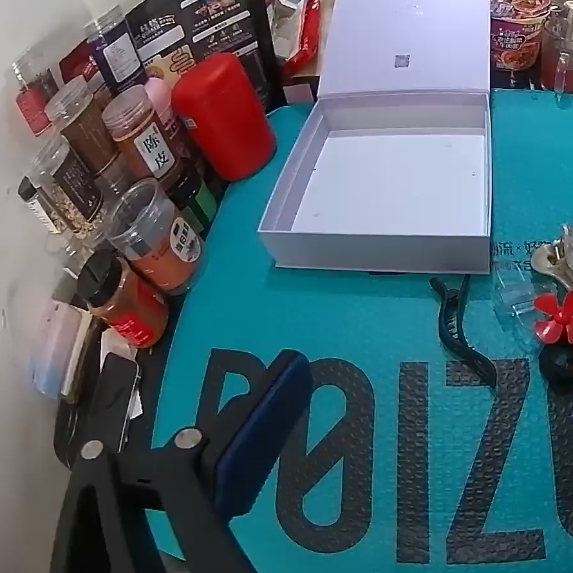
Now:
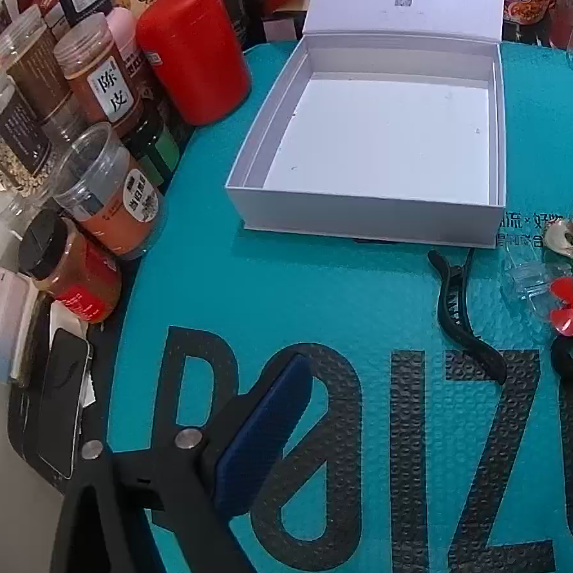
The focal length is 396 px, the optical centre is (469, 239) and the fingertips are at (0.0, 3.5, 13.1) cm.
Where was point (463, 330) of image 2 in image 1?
[460, 343]
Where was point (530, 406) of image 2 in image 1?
[521, 407]
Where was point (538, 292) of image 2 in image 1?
[527, 308]
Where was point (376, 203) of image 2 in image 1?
[384, 239]
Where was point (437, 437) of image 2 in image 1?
[438, 435]
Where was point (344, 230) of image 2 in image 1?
[359, 264]
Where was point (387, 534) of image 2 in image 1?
[393, 520]
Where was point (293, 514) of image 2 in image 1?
[312, 502]
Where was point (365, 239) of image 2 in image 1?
[377, 271]
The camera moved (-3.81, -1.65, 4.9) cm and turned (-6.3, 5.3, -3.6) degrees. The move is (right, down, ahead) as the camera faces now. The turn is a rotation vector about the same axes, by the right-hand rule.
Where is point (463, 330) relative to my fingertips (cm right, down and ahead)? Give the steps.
In image 1: (460, 343)
Lens distortion: small
Without the rotation = (460, 343) rotated by (6.3, -5.3, 3.6) degrees = (419, 296)
Parallax in x = 419 - 463 = -44 px
Pixels from centre = 419 - 469 = -50 px
Depth = (focal length * move right - pixels from centre * move ahead) / parallax = (396 * (-3.81) - (-50) * 4.9) / (-44) = (-1508.76 - (-245)) / (-44) = -1263.76 / (-44) = 28.7 cm
Right of the camera = (x - centre x) * depth / focal length = (463 - 469) * 28.7 / 396 = -0.4 cm
Down from the camera = (y - centre y) * depth / focal length = (330 - 239) * 28.7 / 396 = 6.6 cm
From the fingertips = (right, down, depth) - fingertips = (-0.4, 6.6, 28.7) - (0.0, 3.5, 13.1) = (-0.4, 3.1, 15.6) cm
Between the fingers? no
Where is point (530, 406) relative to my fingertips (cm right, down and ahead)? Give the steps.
In image 1: (521, 407)
Lens distortion: significant, but it mostly cancels in the depth
Without the rotation = (521, 407) rotated by (6.3, -5.3, 3.6) degrees = (474, 358)
Parallax in x = 474 - 530 = -56 px
Pixels from centre = 474 - 469 = 5 px
Depth = (focal length * move right - pixels from centre * move ahead) / parallax = (396 * (-3.81) - 5 * 4.9) / (-56) = (-1508.76 - 24.5) / (-56) = -1533.26 / (-56) = 27.4 cm
Right of the camera: about 4.6 cm
Down from the camera: about 12.4 cm
From the fingertips = (right, down, depth) - fingertips = (4.6, 12.4, 27.4) - (0.0, 3.5, 13.1) = (4.6, 8.9, 14.3) cm
Between the fingers? no
